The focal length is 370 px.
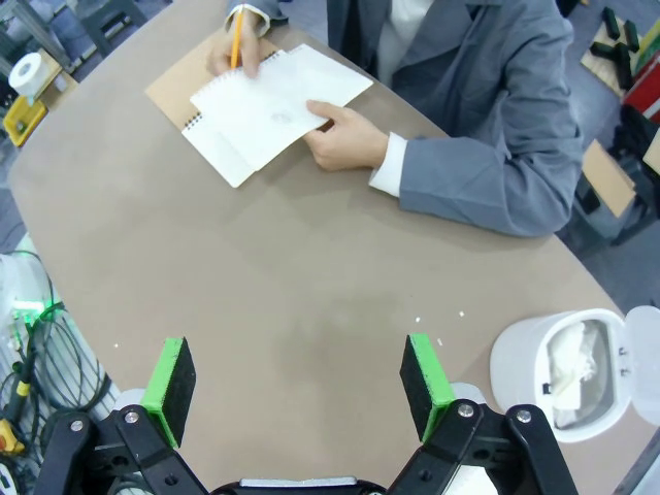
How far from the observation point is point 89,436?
74 millimetres

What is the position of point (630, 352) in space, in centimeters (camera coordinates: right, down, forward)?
(30.9, 9.9, 28.8)

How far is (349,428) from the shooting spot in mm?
432

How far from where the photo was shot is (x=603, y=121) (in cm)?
143.5

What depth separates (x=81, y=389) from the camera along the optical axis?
23.61 inches

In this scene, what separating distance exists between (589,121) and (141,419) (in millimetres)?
2008

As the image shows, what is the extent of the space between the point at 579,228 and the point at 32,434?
1580 mm

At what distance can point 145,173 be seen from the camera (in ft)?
1.714

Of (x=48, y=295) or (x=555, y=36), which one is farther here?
(x=48, y=295)

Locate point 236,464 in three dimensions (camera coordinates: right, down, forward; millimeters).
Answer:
(-123, 275, 430)

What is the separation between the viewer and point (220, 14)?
585mm

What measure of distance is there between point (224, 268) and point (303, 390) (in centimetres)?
18.8

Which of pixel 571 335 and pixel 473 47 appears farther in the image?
pixel 473 47

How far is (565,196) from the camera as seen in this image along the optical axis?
1.315ft

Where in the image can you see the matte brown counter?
[310,279]

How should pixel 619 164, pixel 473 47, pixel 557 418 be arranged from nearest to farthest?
pixel 557 418 < pixel 473 47 < pixel 619 164

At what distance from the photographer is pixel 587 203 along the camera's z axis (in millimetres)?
949

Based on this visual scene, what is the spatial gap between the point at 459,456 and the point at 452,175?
387mm
